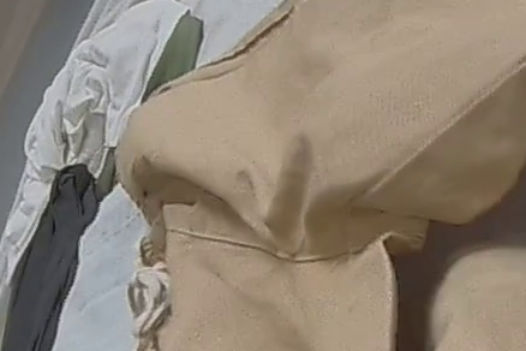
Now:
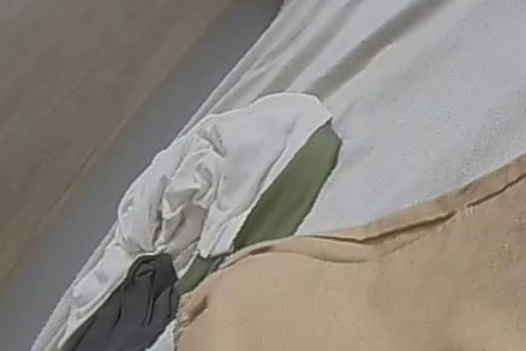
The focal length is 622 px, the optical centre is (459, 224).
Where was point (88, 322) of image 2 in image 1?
[27, 249]
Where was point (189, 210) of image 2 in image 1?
[89, 120]
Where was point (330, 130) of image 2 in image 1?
[191, 17]
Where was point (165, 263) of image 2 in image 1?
[80, 171]
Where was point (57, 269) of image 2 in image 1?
out of view
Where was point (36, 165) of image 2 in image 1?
out of view
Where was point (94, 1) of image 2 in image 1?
out of view
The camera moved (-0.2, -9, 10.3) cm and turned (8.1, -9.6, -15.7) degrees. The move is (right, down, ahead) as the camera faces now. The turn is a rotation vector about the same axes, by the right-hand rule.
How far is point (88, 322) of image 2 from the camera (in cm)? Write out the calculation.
Same point in image 1: (27, 249)
Lens distortion: too large to triangulate
Estimated depth ≈ 52.3 cm
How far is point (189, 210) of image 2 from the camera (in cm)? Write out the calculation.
Same point in image 1: (89, 120)
Lens distortion: too large to triangulate
Estimated depth ≈ 52.0 cm
